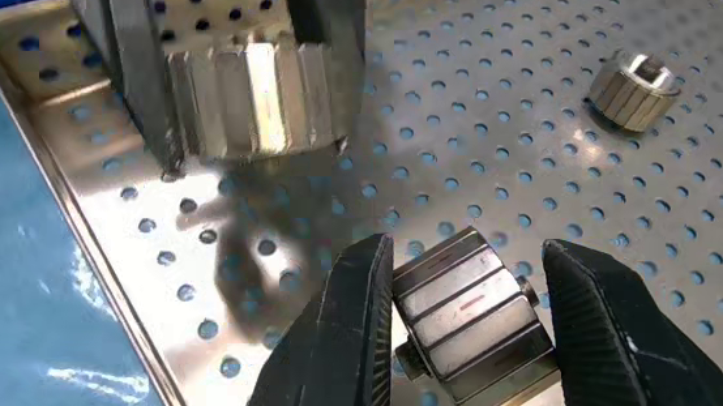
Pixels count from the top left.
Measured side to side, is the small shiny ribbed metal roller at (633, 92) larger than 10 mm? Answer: Yes.
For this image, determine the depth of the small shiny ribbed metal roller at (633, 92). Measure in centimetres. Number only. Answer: 22.0
